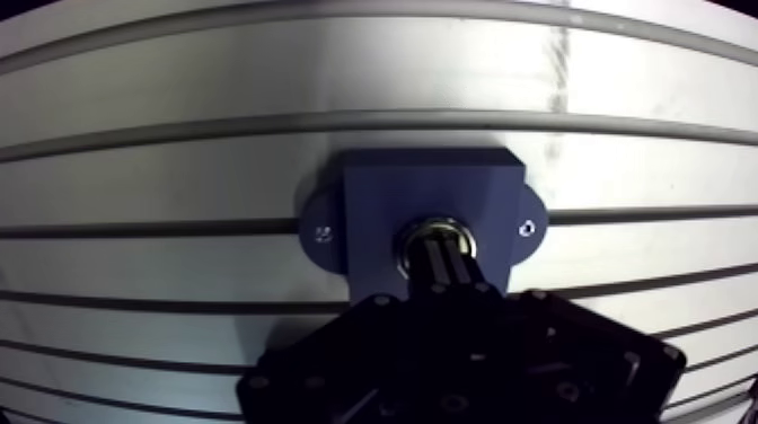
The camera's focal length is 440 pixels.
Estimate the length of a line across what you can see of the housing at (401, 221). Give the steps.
True size ≈ 11.7 cm
Endpoints: (298, 230), (545, 210)
Size in the image = sqrt((545 - 298)^2 + (230 - 210)^2) = 248 px
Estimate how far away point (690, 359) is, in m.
0.267
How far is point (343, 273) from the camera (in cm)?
20.6
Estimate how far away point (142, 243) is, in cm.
20.9
